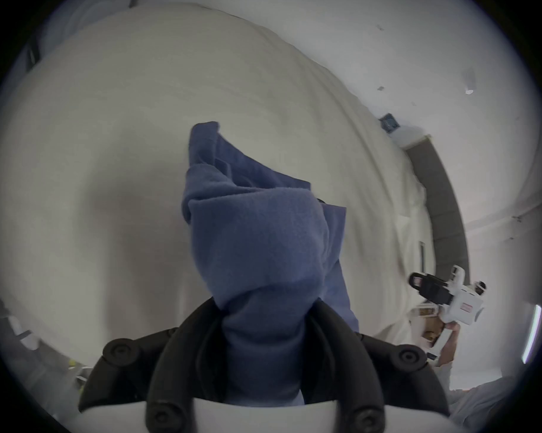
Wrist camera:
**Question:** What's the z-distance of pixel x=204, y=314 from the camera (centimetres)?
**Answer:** 7.4

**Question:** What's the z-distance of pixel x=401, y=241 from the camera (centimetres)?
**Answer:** 43.2

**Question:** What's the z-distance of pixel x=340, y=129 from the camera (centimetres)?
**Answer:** 37.6

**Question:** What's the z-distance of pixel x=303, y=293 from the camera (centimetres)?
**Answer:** 7.7

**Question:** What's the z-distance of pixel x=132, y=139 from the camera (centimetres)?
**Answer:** 12.3

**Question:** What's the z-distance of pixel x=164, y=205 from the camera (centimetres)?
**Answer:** 13.2

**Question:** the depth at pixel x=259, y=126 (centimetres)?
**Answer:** 21.9

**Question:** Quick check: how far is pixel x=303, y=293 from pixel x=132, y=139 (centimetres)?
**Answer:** 20.4

